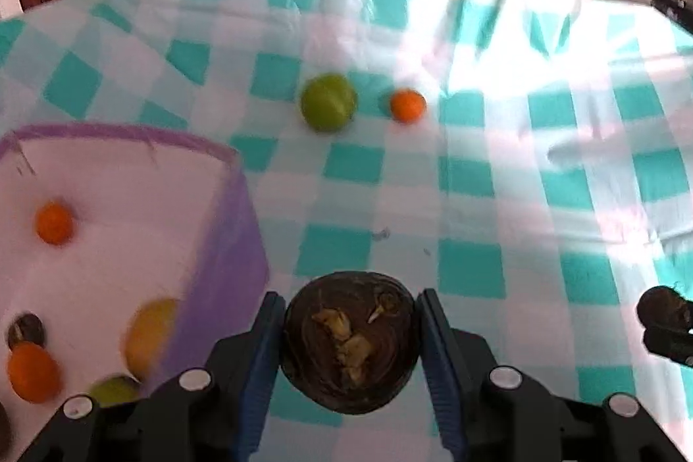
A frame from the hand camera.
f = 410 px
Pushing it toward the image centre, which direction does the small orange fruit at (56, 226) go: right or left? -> right
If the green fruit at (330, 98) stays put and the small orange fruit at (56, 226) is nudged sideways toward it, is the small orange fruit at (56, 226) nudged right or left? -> right
